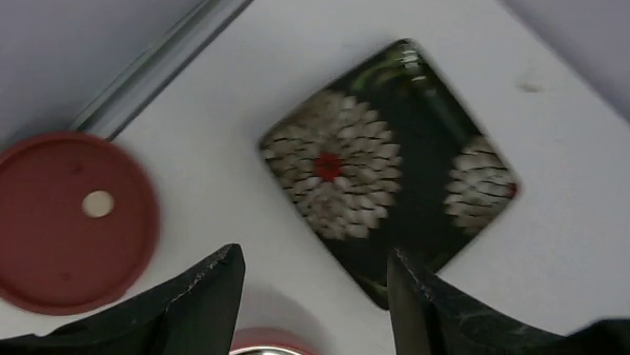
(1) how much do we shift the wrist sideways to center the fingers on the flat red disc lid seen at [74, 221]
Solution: 20.0 cm to the left
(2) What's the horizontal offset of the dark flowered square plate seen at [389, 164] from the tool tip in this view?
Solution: 6.1 cm to the right
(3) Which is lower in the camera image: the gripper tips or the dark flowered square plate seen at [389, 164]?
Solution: the gripper tips
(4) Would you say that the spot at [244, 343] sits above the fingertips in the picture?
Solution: no
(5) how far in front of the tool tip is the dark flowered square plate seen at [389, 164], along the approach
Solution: 19.9 cm
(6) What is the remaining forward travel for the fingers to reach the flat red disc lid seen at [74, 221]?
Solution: 11.7 cm
